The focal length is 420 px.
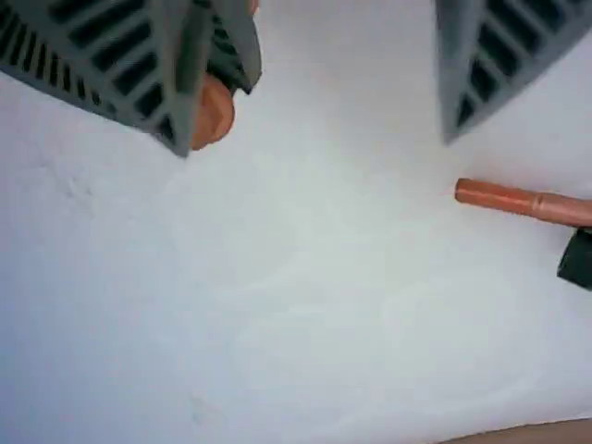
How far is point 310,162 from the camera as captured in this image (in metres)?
0.334

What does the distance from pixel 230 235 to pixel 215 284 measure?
0.120 feet

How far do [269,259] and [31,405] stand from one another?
0.168 m

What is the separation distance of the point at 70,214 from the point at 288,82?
18.5cm

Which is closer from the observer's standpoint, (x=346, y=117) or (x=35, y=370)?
(x=35, y=370)

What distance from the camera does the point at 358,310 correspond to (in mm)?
316

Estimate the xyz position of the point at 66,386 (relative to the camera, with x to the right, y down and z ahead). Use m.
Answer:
(-0.131, 0.101, 0.251)

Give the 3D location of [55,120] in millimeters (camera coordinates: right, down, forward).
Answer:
(-157, -66, 289)

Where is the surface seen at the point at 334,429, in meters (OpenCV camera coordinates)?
(0.033, 0.145, 0.287)

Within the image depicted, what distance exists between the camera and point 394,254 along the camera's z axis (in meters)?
0.335

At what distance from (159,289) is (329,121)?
0.600ft

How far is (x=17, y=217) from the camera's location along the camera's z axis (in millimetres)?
268

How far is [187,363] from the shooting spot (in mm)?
273

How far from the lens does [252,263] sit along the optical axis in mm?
302

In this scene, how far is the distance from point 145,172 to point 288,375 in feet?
0.566

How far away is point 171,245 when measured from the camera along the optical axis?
29.0cm

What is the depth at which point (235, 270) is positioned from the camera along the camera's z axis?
0.297m

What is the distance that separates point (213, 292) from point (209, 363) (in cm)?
4.5

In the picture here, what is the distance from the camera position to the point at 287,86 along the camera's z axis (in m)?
0.333
